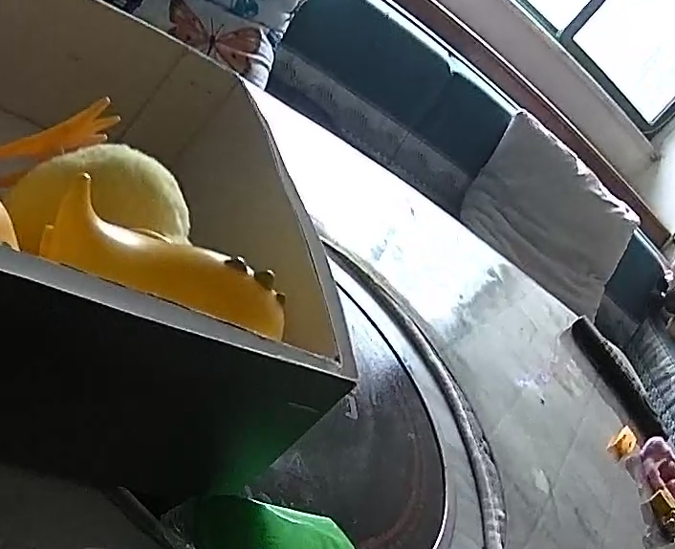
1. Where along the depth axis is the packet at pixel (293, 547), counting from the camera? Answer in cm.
About 19.1 cm from the camera.
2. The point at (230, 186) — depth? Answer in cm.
Maybe 29.0 cm.
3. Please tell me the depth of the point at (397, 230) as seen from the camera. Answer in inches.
Estimated at 21.5 in.
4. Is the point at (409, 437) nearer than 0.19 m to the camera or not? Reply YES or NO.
NO
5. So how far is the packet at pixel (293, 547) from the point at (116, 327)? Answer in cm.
roughly 8.6 cm
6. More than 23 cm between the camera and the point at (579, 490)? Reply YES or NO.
YES
